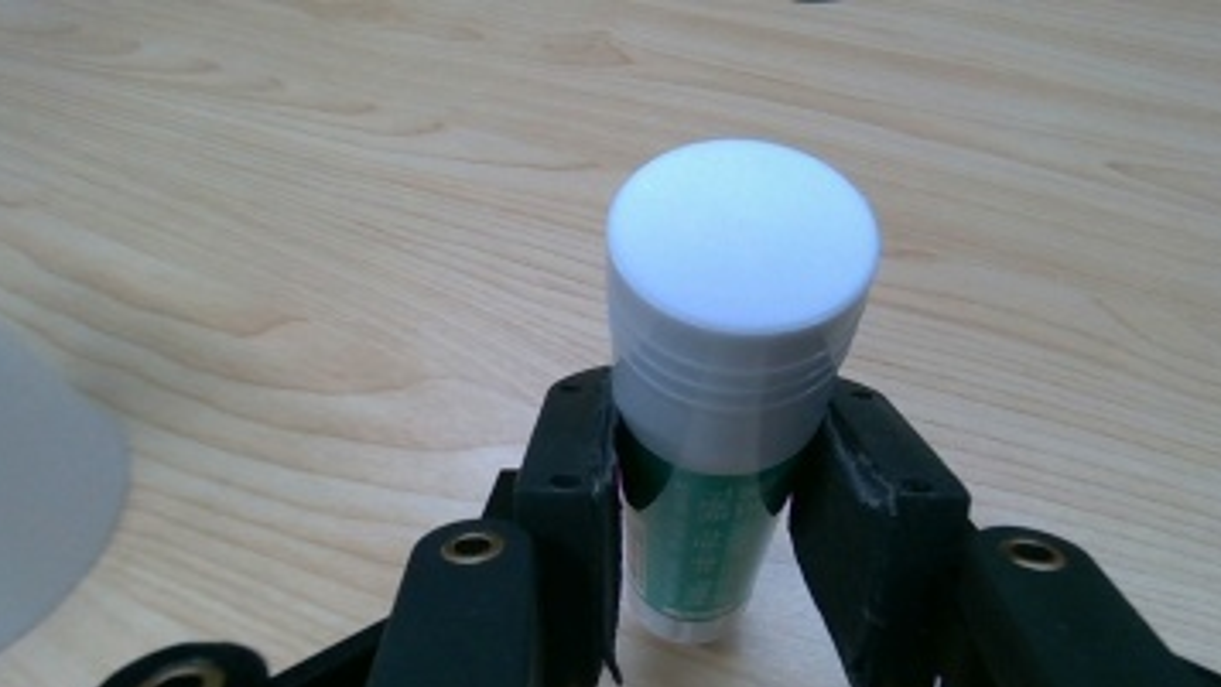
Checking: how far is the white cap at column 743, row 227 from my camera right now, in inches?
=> 2.9 inches
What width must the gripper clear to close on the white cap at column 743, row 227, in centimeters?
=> 2.4 centimeters
